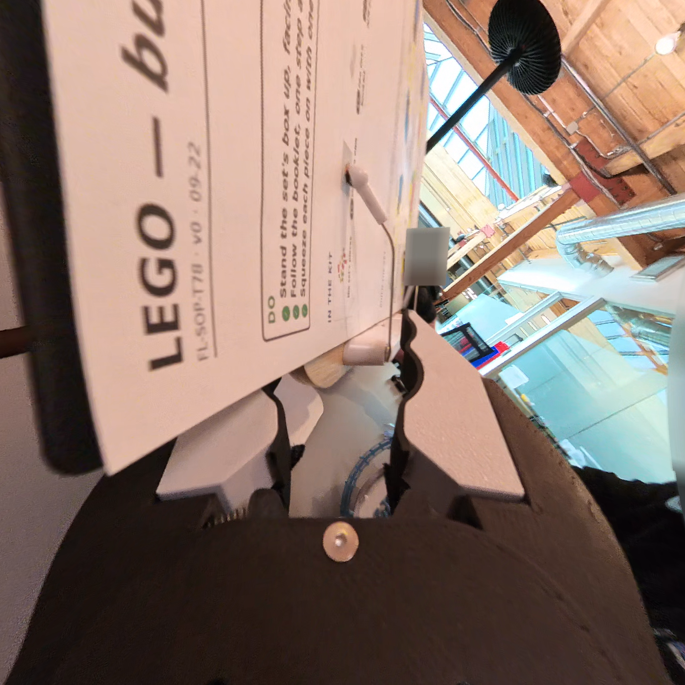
Prompt: Depth of the printed board at pixel (x=222, y=185) from the viewer (cm)? Round it. Use a full sentence.
Response: By my estimate, the printed board at pixel (x=222, y=185) is 6 cm from the camera.

Prompt: Tell me the distance from the viewpoint to pixel (x=375, y=339). I need it in cm. Round it. Use a full sentence.
Response: Relative to the camera, pixel (x=375, y=339) sits at a depth of 16 cm.

Prompt: Which is the closer of the two, pixel (x=538, y=81) or pixel (x=260, y=201)? Use a full sentence.
Response: Measured from the camera, the closer of pixel (x=538, y=81) and pixel (x=260, y=201) is pixel (x=260, y=201).

